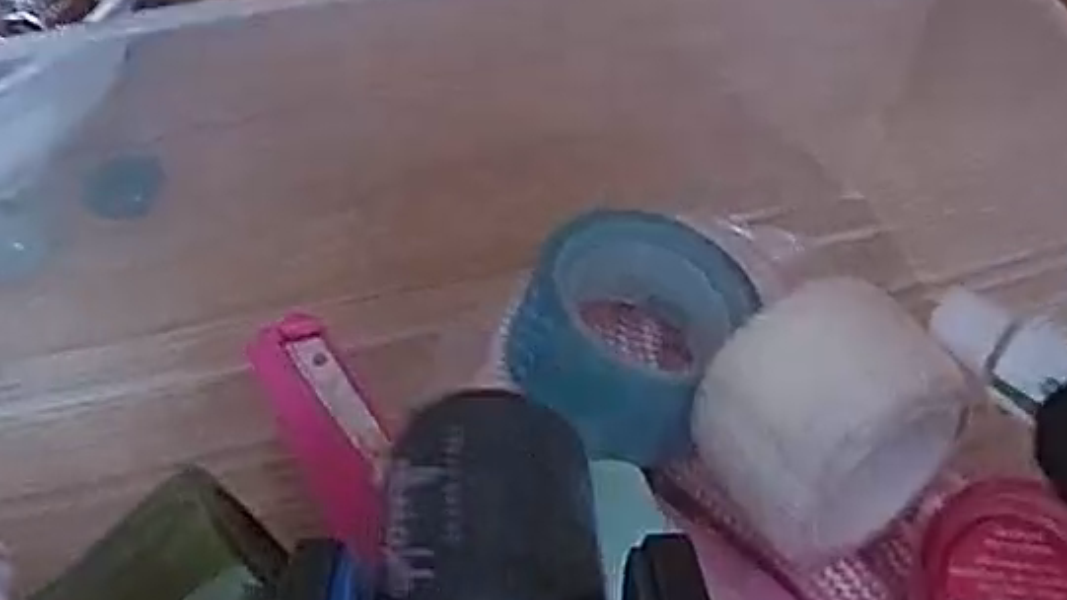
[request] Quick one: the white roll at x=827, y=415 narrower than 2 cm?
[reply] No
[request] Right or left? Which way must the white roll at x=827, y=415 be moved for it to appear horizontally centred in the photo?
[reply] left
